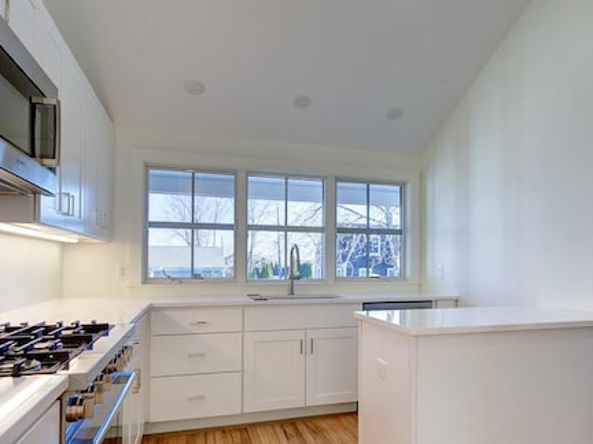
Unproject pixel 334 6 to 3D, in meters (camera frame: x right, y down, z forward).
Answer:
(0.25, -1.35, 2.83)

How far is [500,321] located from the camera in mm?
1857

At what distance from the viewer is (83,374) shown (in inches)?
44.8

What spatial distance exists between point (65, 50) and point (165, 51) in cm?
83

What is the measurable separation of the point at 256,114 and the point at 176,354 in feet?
6.24

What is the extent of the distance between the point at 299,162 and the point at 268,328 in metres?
1.51

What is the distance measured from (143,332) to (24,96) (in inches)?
65.5

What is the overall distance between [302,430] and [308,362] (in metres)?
0.46

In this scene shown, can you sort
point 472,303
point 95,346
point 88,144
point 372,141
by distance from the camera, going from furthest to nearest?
point 372,141
point 472,303
point 88,144
point 95,346

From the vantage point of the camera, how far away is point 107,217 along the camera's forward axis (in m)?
3.22

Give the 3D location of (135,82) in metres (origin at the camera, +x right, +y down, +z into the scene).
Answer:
(-1.10, -0.95, 3.22)

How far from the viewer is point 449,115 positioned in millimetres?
3685

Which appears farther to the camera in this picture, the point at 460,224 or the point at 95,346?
the point at 460,224

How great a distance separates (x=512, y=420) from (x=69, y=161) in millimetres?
2394

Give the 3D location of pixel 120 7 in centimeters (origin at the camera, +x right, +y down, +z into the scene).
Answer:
(-102, -126, 278)

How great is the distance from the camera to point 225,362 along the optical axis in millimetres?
3003

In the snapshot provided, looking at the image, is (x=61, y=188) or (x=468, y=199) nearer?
(x=61, y=188)

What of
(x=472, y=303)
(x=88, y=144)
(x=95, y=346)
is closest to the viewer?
(x=95, y=346)

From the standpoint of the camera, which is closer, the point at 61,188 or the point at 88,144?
the point at 61,188

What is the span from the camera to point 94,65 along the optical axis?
3.09 meters

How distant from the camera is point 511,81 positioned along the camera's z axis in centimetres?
295

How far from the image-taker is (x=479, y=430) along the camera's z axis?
174cm

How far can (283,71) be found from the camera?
3259 mm
